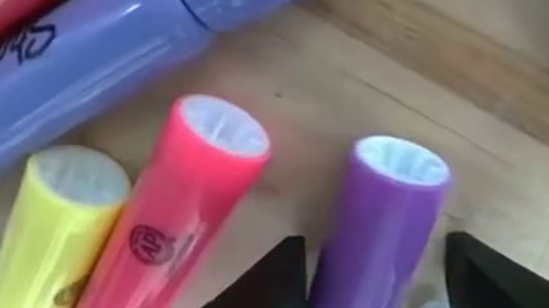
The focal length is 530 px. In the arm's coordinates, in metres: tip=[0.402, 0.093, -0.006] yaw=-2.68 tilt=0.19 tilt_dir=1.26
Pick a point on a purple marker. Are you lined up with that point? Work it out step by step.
Purple marker: pixel (364, 274)
Going straight down, the gripper lands at: (386, 263)
Gap right in the image ≈ -0.003 m
Gap up in the image ≈ 0.009 m (measured parallel to the ground, though from here the point appears below the landing spot)
Image right, in the arm's axes = (cos(yaw), sin(yaw)) = (cos(-2.68), sin(-2.68)) = (-0.895, -0.445)
Image up, in the arm's axes = (-sin(yaw), cos(yaw)) = (0.445, -0.895)
Move = gap right × image right + gap up × image up = -0.003 × (-0.895, -0.445) + 0.009 × (0.445, -0.895) = (0.007, -0.007) m
New position = tip + move = (0.402, 0.093) + (0.007, -0.007) = (0.409, 0.086) m
Distance to move = √(0.007² + (-0.007)²) = 0.010 m
Lined up (within 0.02 m)? 0.010 < 0.02, so yes
